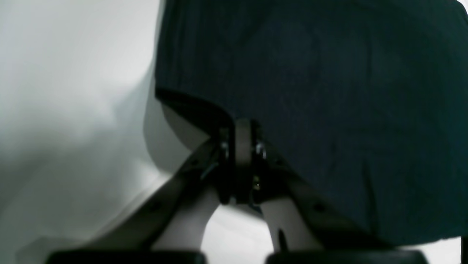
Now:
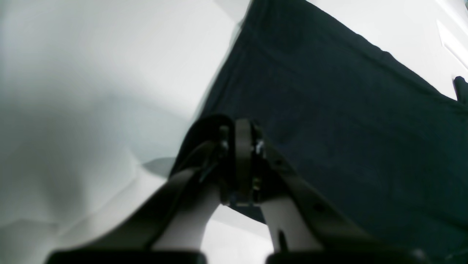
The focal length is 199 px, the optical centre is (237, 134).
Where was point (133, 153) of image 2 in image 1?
[88, 22]
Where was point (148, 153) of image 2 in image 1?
[104, 21]
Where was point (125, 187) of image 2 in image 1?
[88, 54]
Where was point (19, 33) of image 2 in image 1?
out of view
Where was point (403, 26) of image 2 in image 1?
out of view
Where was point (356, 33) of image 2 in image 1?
out of view
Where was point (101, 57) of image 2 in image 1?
out of view
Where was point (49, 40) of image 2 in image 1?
out of view
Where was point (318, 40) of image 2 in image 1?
out of view
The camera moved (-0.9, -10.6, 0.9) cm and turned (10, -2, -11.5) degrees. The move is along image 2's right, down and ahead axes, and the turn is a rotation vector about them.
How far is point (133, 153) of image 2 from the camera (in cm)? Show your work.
Same point in image 1: (88, 22)
Lens distortion: small
Corrected for the turn = (88, 22) rotated by (-10, 2, 11.5) degrees = (130, 43)
Parallax in y = 43 − 153 = -110 px
Pixels from centre = 43 − 134 = -91 px
Depth = (focal length × move down − pixels from centre × move ahead) / parallax = (199 × (-10.6) − (-91) × 0.9) / (-110) = (-2109.4 − (-81.9)) / (-110) = -2027.5 / (-110) = 18.4 cm
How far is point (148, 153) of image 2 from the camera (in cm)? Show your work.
Same point in image 1: (104, 21)
Lens distortion: small
Corrected for the turn = (104, 21) rotated by (-10, 2, 11.5) degrees = (144, 44)
Parallax in y = 44 − 153 = -109 px
Pixels from centre = 44 − 134 = -90 px
Depth = (focal length × move down − pixels from centre × move ahead) / parallax = (199 × (-10.6) − (-90) × 0.9) / (-109) = (-2109.4 − (-81)) / (-109) = -2028.4 / (-109) = 18.6 cm
